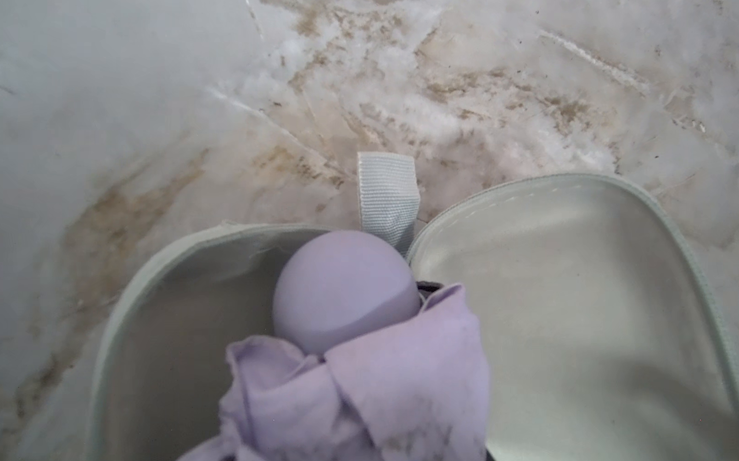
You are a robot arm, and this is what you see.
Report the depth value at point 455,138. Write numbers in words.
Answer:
one hundred forty-one millimetres
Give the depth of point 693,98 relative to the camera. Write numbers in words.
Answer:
one hundred seventy-five millimetres
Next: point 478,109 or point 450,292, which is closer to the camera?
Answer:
point 450,292
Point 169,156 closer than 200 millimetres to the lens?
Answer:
yep
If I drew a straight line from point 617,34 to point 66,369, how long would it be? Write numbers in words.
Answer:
two hundred eighty-two millimetres
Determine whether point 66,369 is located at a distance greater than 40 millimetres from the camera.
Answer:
yep
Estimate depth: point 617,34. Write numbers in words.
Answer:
one hundred seventy-three millimetres
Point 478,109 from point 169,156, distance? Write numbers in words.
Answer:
one hundred thirty millimetres
